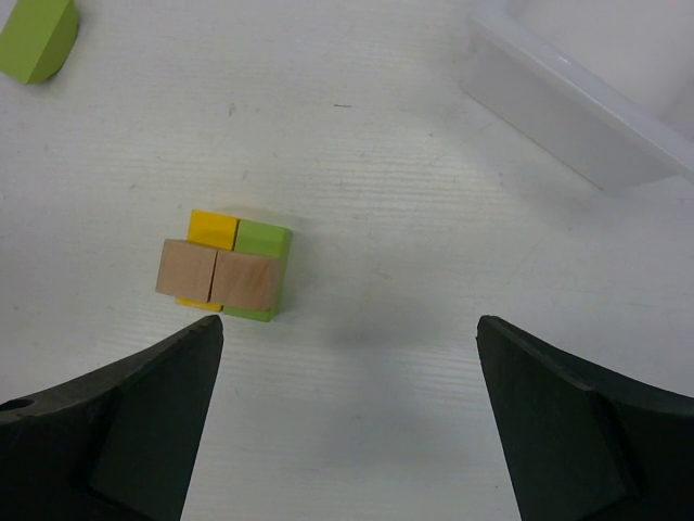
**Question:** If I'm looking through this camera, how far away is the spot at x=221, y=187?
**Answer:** The camera is 9.3 in from the spot at x=221, y=187.

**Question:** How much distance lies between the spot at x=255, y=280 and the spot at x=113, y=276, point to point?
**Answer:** Roughly 4.2 in in a straight line.

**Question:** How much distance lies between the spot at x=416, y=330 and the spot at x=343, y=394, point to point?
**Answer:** That's roughly 2.2 in.

